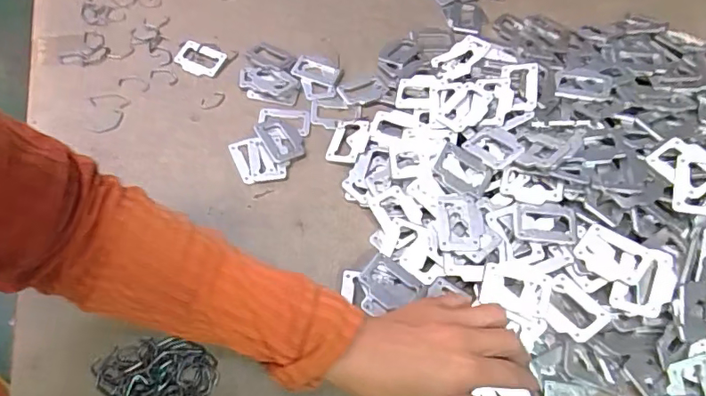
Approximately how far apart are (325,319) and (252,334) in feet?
0.15

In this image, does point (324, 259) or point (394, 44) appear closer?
point (324, 259)

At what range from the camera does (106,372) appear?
0.37 meters

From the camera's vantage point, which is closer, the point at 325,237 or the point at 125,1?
the point at 325,237

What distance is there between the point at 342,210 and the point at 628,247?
0.780 ft

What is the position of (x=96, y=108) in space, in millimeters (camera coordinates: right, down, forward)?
(-260, -91, 510)

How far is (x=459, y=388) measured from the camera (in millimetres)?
321

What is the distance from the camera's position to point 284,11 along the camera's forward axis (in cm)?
63.2

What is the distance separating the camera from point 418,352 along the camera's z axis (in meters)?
0.32

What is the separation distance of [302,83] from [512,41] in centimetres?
25.7

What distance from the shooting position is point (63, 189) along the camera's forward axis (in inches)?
11.07

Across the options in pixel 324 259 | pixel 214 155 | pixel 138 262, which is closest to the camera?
pixel 138 262

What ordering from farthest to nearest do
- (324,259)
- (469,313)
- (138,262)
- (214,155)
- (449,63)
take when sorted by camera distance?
(449,63)
(214,155)
(324,259)
(469,313)
(138,262)

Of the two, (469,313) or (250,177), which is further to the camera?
(250,177)

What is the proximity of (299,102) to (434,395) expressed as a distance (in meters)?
0.33

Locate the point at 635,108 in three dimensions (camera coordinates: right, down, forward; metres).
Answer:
(0.265, -0.084, 0.489)

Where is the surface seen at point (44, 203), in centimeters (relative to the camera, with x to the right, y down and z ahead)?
(-16.7, 0.3, 27.1)

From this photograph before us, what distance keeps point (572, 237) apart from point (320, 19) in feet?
1.29

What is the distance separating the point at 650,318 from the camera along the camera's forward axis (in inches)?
15.73

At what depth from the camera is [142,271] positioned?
1.014 ft

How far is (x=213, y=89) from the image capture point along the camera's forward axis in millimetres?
534

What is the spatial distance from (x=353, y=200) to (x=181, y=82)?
9.17 inches

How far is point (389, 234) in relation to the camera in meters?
0.45
